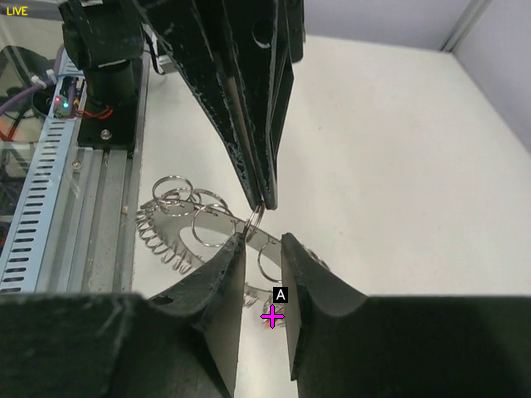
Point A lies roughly 22.1 cm from the fingertips.
